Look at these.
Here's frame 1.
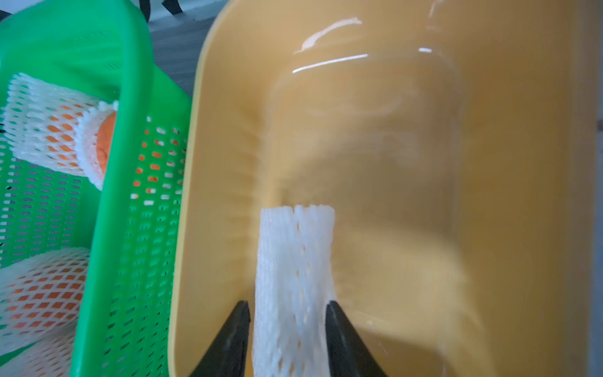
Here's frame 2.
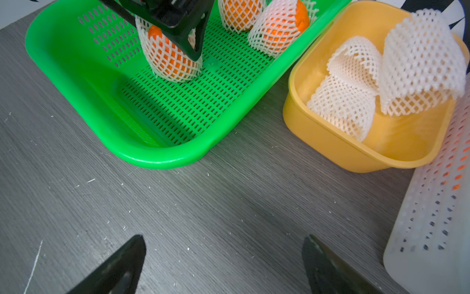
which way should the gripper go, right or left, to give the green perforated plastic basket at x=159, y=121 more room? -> right
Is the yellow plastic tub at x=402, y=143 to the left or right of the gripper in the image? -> right
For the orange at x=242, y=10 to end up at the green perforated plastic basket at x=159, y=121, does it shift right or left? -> left
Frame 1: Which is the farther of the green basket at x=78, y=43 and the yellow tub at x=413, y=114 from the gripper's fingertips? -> the green basket
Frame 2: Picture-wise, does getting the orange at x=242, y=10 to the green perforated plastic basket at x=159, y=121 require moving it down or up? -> down
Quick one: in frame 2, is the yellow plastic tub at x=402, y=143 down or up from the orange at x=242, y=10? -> down
